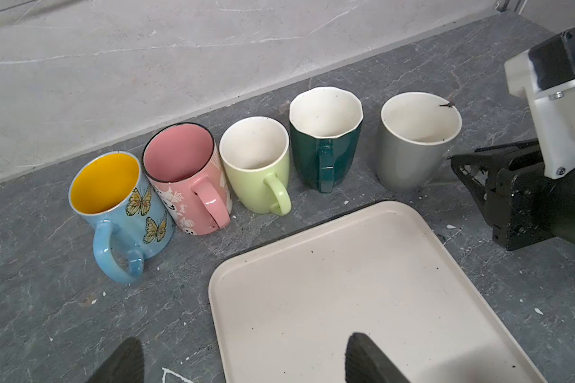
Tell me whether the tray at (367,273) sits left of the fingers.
no

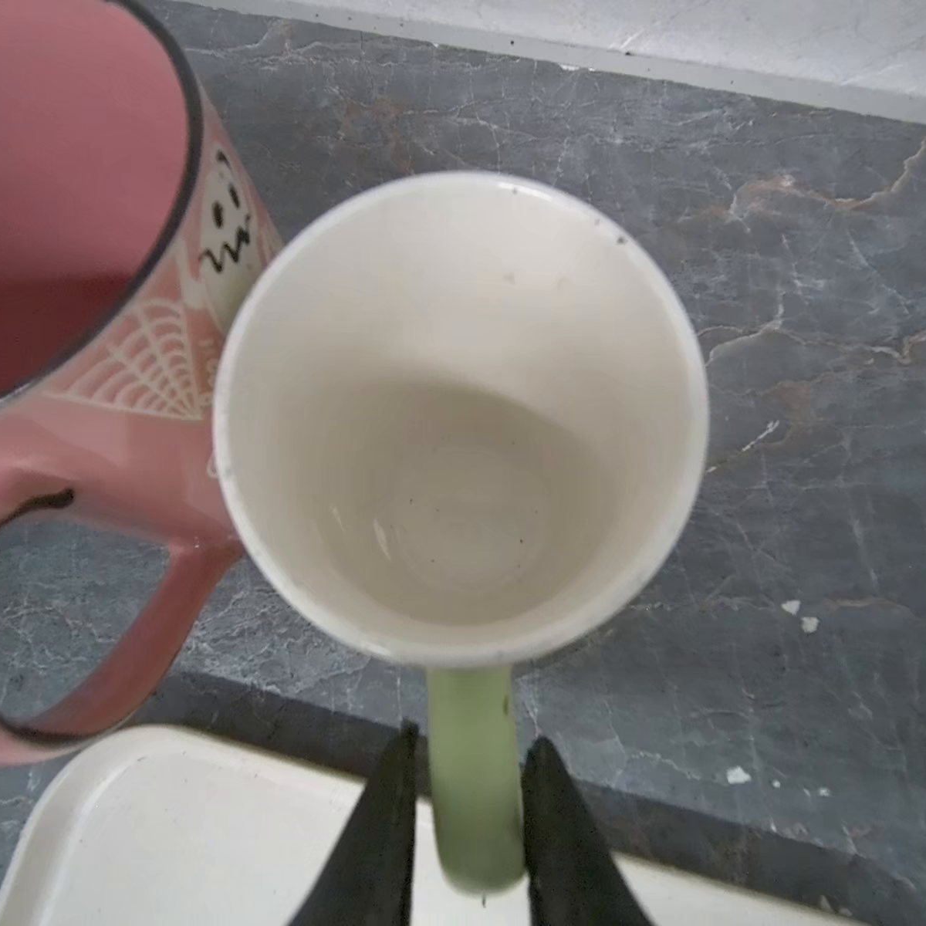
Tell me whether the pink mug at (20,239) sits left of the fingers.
yes

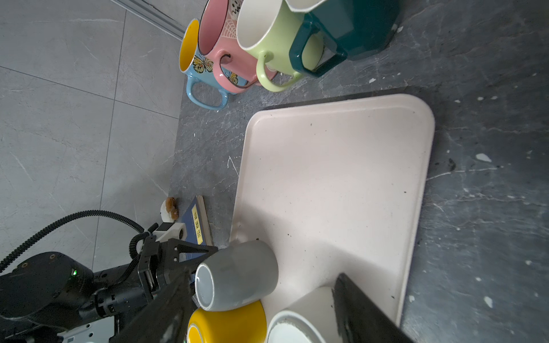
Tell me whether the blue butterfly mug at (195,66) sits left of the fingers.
yes

